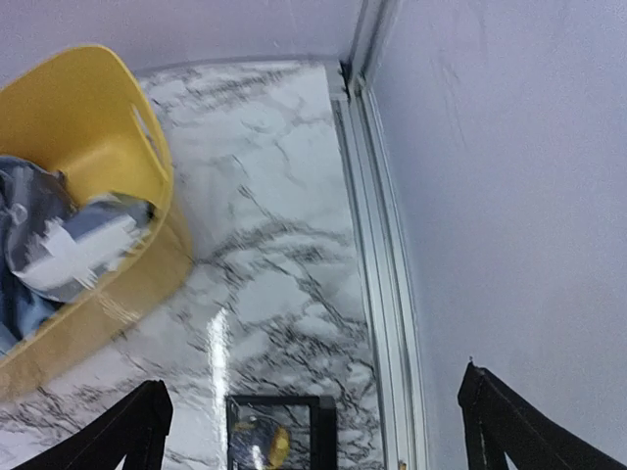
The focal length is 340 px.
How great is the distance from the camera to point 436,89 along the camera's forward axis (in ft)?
0.79

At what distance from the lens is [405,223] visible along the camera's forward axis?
1.061 feet

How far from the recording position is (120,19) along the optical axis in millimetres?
275

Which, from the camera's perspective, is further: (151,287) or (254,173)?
(254,173)

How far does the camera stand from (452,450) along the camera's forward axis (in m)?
0.22

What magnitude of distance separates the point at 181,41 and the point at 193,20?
0.03 meters

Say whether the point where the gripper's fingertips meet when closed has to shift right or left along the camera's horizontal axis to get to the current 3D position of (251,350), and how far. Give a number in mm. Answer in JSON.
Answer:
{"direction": "left", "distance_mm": 43}

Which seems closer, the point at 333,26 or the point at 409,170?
the point at 409,170

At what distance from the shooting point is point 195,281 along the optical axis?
26.4 centimetres

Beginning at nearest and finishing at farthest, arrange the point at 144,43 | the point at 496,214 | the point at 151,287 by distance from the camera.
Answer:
the point at 496,214 → the point at 151,287 → the point at 144,43

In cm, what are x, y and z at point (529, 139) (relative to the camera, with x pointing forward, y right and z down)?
(14.8, 11.9, -4.9)

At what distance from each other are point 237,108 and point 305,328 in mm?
228

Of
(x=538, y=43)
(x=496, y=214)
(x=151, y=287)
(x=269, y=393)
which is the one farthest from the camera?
(x=269, y=393)

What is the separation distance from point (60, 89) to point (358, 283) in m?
0.31

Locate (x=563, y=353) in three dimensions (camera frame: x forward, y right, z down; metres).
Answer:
(0.126, 0.129, 0.060)

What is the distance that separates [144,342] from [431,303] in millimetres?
243

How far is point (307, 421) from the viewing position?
0.23 m

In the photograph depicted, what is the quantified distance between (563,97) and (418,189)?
176 mm

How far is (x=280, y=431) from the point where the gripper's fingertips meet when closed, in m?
0.16

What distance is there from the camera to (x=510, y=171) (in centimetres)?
16.7

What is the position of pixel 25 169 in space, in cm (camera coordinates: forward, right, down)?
(20.8, -23.0, -5.2)

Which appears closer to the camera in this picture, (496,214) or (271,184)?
(496,214)

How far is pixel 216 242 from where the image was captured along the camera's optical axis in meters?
0.28

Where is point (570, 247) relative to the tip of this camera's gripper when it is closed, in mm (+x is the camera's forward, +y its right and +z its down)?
(32, 124, -45)

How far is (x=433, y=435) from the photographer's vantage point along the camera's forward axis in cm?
24.0

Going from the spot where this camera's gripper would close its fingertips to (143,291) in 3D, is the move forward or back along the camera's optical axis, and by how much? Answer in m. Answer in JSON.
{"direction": "forward", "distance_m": 0.106}

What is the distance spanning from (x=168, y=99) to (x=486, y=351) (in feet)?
1.24
